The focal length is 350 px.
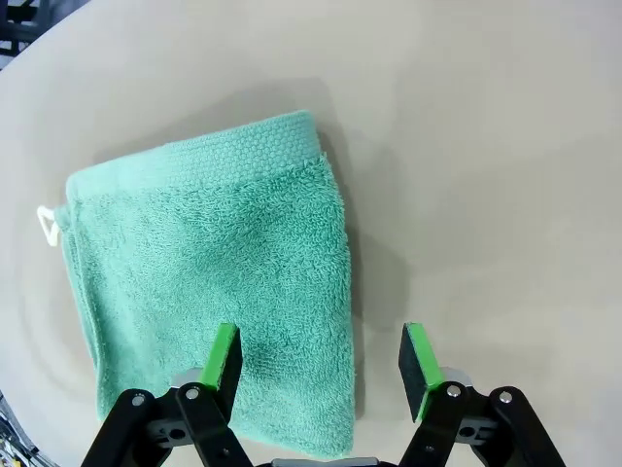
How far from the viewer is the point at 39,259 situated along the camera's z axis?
0.241 metres

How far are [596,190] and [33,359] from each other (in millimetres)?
523

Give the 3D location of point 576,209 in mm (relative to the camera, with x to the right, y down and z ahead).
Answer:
(116, -14, 124)

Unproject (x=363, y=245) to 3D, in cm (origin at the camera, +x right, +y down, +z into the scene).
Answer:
(2.3, 0.2, 15.7)

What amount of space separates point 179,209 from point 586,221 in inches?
7.04

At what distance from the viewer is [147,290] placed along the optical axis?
16.2 cm

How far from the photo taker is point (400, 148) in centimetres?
14.1

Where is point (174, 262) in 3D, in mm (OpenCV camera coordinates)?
(-62, 9, 150)

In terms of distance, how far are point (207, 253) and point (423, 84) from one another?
0.115 metres

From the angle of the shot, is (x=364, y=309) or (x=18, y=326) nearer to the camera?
(x=364, y=309)

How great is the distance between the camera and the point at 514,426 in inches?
2.94

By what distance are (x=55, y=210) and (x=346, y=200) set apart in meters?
0.181

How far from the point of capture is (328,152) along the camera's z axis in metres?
0.150

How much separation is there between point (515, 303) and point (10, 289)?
449mm

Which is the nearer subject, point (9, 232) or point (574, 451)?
point (574, 451)

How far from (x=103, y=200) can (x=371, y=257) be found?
13.8 centimetres

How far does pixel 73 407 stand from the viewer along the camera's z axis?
1.005ft

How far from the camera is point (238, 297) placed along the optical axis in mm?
151

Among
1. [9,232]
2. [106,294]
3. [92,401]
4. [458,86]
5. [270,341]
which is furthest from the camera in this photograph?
[92,401]

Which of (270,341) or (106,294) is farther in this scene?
(106,294)

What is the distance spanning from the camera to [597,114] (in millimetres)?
109

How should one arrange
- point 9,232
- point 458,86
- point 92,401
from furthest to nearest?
point 92,401 > point 9,232 > point 458,86

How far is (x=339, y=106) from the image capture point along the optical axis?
143mm
